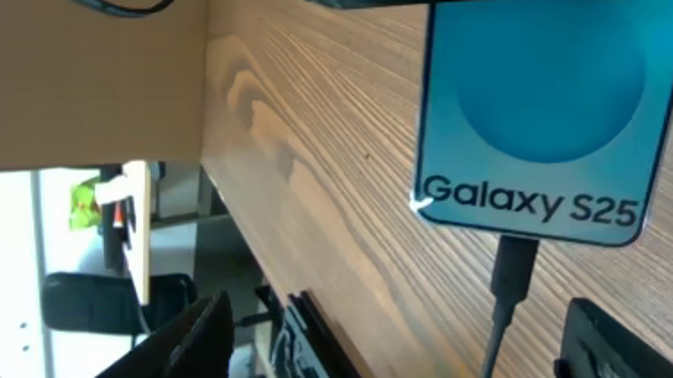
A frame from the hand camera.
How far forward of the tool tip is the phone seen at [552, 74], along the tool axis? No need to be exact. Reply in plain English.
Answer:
Only counting the approach direction, the phone seen at [552, 74] is forward of the fingertip plane by 8 cm.
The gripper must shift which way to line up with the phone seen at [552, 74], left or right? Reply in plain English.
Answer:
Measured against the claw, the phone seen at [552, 74] lies right.
